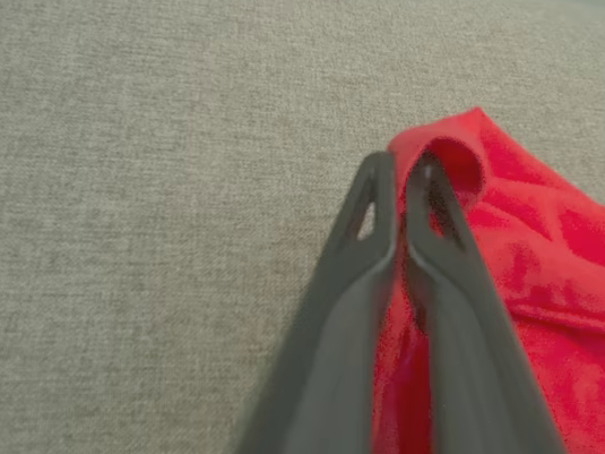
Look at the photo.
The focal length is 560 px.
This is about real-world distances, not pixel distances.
1. I'd like to know the distance between pixel 446,27 and pixel 372,61. Reply in plain English.
It's about 5.1 centimeters.
2. Does pixel 372,61 lie farther from the camera than pixel 202,109? Write 1 for yes and 0 for no.
1
3. Tell me the depth offset from pixel 239,214 to pixel 446,27. Reply in plain English.
6.9 centimeters, approximately.
4. What depth would a depth sensor at the camera report for pixel 327,179? Reply in plain English.
Somewhere near 17.5 centimeters.
5. How far do you reckon pixel 202,109 is from pixel 239,214? Reply in plain English.
Best guess: 4.0 centimeters.
6. Find the real distance, not the image one, between pixel 327,179 and pixel 129,118. Reply in plain English.
I get 6.3 centimeters.
7. Pixel 141,8: more than 40 centimeters from the lens or not? Write 1 for yes and 0 for no.
0
